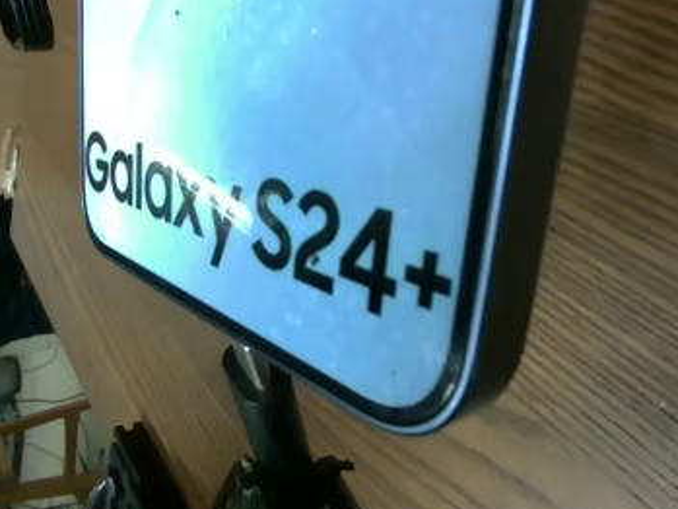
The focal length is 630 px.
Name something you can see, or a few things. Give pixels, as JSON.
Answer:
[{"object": "charger", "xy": [251, 383]}]

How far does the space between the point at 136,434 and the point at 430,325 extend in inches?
16.53

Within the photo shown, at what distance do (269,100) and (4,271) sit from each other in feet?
6.005

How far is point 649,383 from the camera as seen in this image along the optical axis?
0.171 meters

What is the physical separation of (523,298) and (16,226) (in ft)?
2.512

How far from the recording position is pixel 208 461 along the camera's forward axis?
35.9 centimetres

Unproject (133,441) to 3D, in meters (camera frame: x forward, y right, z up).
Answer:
(0.415, -0.139, -0.127)

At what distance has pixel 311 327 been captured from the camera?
0.058 metres

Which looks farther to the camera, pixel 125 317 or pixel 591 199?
pixel 125 317

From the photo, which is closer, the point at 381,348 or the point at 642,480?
the point at 381,348

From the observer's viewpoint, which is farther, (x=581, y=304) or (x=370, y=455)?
(x=370, y=455)

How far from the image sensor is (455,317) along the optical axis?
47 millimetres

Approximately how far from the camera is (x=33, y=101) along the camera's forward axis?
0.634 metres

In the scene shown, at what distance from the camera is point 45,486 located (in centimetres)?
199.7

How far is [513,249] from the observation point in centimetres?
4.5

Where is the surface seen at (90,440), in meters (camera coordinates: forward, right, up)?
(2.335, -0.951, -0.708)

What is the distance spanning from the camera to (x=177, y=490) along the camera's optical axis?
1.284ft
